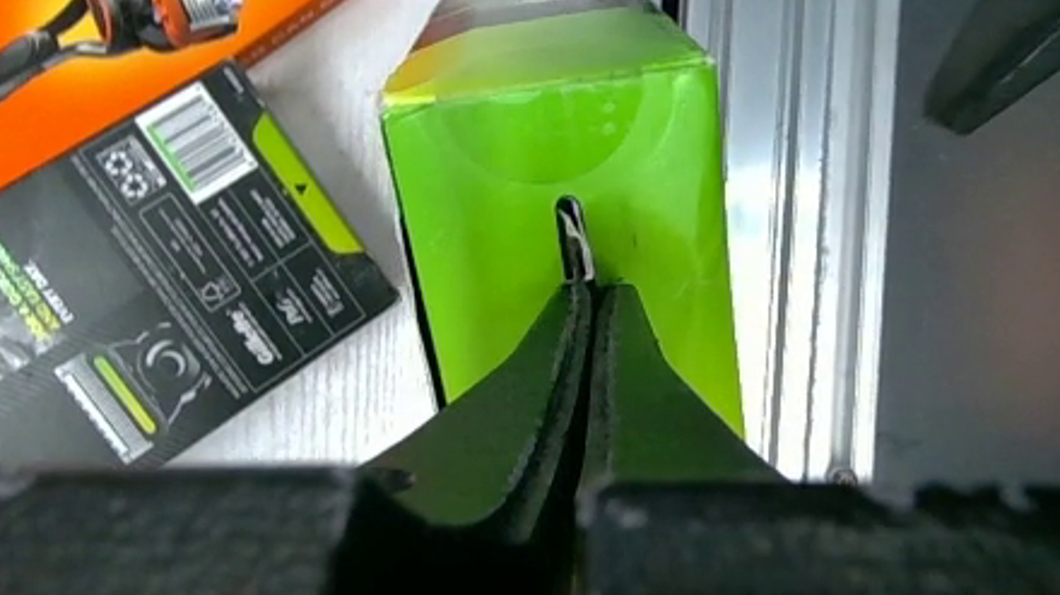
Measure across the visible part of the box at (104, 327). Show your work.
True span ≈ 9.2 cm
Endpoints: (21, 181), (175, 451)
Span in pixels = √((175 − 21)² + (451 − 181)²) = 311 px
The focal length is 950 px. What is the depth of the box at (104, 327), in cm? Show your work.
Distance from the camera = focal length × true span / span in pixels = 950 × 9.2 / 311 = 28.1 cm
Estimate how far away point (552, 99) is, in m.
0.144
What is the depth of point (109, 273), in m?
0.282
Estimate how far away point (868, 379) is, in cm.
37.8
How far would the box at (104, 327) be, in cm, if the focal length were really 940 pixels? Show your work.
Distance from the camera = focal length × true span / span in pixels = 940 × 9.2 / 311 = 27.8 cm
